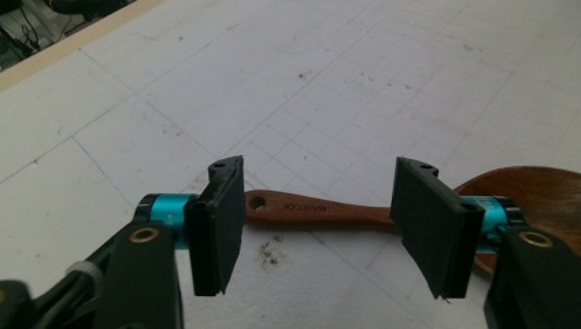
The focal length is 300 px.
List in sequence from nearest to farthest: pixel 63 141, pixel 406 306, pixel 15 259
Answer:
pixel 406 306 < pixel 15 259 < pixel 63 141

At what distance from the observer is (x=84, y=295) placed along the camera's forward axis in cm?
6.1

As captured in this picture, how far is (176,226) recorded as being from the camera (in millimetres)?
77

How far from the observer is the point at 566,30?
0.251 m

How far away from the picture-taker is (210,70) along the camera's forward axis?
0.278 meters

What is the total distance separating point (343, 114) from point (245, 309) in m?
0.149

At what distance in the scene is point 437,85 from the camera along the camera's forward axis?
9.16 inches

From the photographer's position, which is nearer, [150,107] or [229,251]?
[229,251]

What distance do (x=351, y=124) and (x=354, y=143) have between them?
1.8cm

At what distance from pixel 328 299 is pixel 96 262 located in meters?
0.119

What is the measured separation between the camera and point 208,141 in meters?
0.226

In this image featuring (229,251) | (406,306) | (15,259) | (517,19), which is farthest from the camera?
(517,19)

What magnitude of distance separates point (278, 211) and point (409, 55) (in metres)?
0.184

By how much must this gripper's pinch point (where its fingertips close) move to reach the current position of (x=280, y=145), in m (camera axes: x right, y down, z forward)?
(-0.017, -0.021, 0.103)

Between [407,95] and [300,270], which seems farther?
[407,95]

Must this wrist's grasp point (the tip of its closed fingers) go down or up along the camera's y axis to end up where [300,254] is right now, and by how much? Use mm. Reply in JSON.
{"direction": "down", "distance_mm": 44}

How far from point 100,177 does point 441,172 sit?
9.38 inches

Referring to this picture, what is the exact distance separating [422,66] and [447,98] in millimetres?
40

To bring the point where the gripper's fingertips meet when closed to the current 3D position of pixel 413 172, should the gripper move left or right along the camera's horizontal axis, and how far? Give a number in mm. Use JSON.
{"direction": "right", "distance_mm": 28}

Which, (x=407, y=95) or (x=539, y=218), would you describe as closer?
(x=539, y=218)

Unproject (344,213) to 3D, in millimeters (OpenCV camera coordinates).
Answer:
(31, 28, 169)

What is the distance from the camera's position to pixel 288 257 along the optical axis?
0.556 ft

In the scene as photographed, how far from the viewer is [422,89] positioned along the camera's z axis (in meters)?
0.232

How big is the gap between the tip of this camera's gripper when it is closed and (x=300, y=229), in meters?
0.072

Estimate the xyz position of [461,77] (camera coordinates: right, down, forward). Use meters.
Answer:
(0.135, -0.069, 0.235)

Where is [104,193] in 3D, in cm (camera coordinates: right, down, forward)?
(-13.1, 2.1, 20.9)

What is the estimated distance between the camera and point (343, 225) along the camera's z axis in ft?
0.569
